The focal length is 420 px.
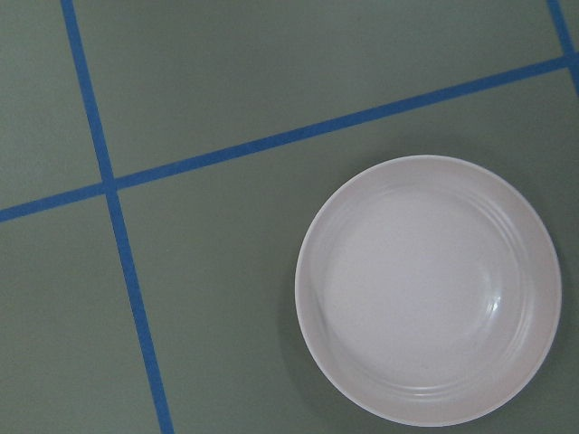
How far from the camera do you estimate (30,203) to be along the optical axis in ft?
1.200

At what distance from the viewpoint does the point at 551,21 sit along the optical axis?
0.380 m

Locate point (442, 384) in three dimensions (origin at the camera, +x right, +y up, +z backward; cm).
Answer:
(12.5, -13.6, -34.2)

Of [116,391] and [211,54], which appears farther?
[211,54]

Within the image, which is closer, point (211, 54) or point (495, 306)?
point (495, 306)

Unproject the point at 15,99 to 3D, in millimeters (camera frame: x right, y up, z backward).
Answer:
(-246, 107, -376)

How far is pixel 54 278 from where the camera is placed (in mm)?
359

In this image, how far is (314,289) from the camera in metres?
0.347

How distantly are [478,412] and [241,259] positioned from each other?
0.733 feet

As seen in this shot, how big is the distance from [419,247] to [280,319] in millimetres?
132

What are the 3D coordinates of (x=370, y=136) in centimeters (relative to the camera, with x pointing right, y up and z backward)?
(7.2, 7.3, -37.1)

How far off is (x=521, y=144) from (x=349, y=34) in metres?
0.182

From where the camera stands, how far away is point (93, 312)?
0.356 meters

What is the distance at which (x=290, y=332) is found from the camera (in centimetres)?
35.3

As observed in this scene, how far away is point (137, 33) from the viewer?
38.1 cm

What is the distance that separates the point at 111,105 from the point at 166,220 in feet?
0.380

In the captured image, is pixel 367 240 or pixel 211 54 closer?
pixel 367 240

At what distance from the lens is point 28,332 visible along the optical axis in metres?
0.355

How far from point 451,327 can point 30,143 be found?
39.8 cm

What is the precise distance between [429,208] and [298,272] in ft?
0.406

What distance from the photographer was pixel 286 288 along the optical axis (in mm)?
357
